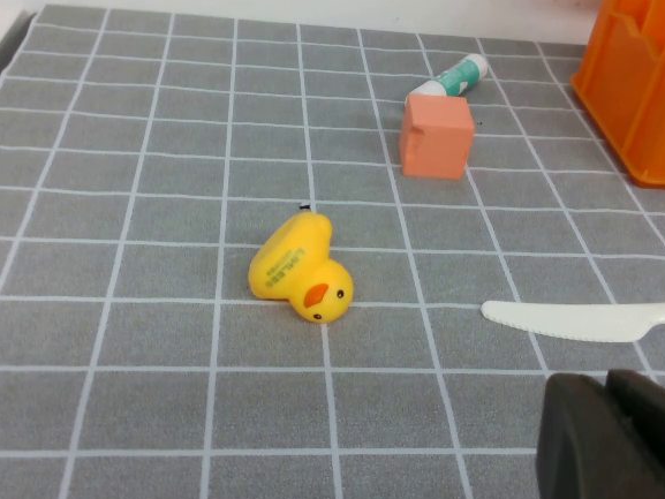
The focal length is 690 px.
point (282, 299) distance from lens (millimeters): 338
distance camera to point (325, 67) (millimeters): 541
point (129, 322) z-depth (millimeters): 321
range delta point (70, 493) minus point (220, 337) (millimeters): -63
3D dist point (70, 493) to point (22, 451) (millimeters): 28
